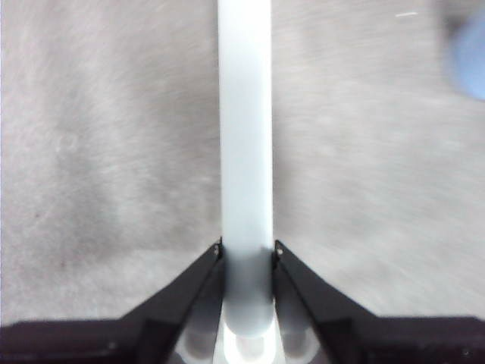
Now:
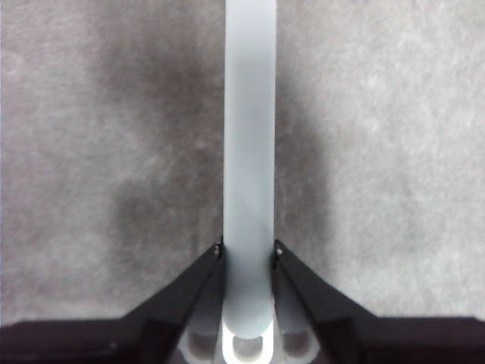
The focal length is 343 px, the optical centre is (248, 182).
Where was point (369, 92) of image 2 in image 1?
[323, 128]
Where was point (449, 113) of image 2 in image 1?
[387, 136]
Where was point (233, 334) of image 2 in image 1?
moved
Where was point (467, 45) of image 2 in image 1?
[397, 82]
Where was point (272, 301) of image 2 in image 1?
moved
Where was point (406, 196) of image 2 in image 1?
[360, 203]
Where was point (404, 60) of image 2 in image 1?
[348, 100]
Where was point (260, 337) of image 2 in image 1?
moved
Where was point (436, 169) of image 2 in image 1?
[381, 180]
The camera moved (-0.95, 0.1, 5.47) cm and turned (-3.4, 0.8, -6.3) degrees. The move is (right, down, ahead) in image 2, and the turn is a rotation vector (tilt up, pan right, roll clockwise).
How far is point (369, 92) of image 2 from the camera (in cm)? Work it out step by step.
Same point in image 1: (323, 128)
Lens distortion: small
Corrected for the turn = (323, 128) rotated by (3.4, -0.8, 6.3) degrees = (325, 116)
Parallax in x = 325 - 369 = -44 px
Pixels from centre = 325 - 248 = 77 px
Depth = (focal length × move right - pixels from centre × move ahead) / parallax = (343 × (-0.95) - 77 × 5.47) / (-44) = (-325.85 - 421.19) / (-44) = -747.04 / (-44) = 17.0 cm
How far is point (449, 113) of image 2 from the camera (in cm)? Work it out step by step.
Same point in image 1: (387, 136)
Lens distortion: small
Corrected for the turn = (387, 136) rotated by (3.4, -0.8, 6.3) degrees = (388, 131)
Parallax in x = 388 - 449 = -61 px
Pixels from centre = 388 - 248 = 140 px
Depth = (focal length × move right - pixels from centre × move ahead) / parallax = (343 × (-0.95) - 140 × 5.47) / (-61) = (-325.85 - 765.8) / (-61) = -1091.65 / (-61) = 17.9 cm
